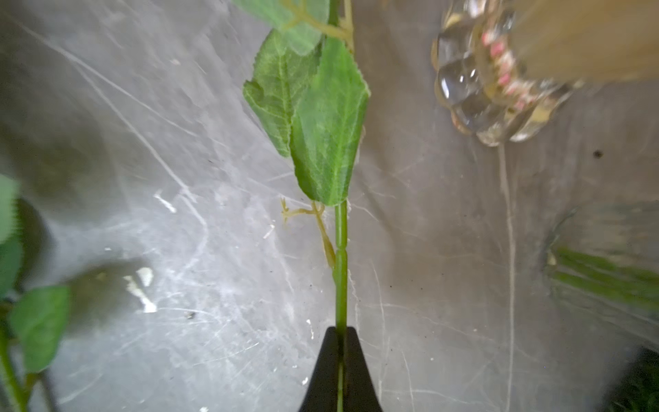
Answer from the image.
Q: How far is the spot at pixel x=128, y=382 from me, looking through this camera (centimetres)? Use a full sentence.
A: The estimated depth of the spot at pixel x=128, y=382 from the camera is 12.9 centimeters.
Q: Depth of the spot at pixel x=116, y=361 from the viewer (centimetres)? Use a full sentence.
A: Looking through the camera, the spot at pixel x=116, y=361 is about 12.8 centimeters away.
Q: need distance the spot at pixel x=116, y=361 to the spot at pixel x=372, y=397
[centimetres] Use a full sentence.
A: The segment joining the spot at pixel x=116, y=361 and the spot at pixel x=372, y=397 has a length of 15.0 centimeters.
Q: Is it the case that the spot at pixel x=372, y=397 lies farther from the camera than the spot at pixel x=531, y=126?
A: no
Q: Estimate, in the real 3D scene, the distance from the spot at pixel x=593, y=129 to the spot at pixel x=83, y=224. [centimetres] Use a full sentence.
A: The spot at pixel x=593, y=129 and the spot at pixel x=83, y=224 sit about 31.3 centimeters from each other.
Q: I'd like the distance from the camera to the spot at pixel x=83, y=224. [centimetres] Tell me briefly.
A: The spot at pixel x=83, y=224 sits 12.1 centimeters from the camera.
